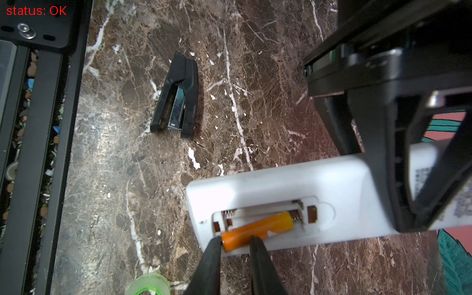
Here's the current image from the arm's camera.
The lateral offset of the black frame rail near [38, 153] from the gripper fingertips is 21cm left.
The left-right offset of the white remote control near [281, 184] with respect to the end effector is 3cm right.
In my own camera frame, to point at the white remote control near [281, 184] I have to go up.
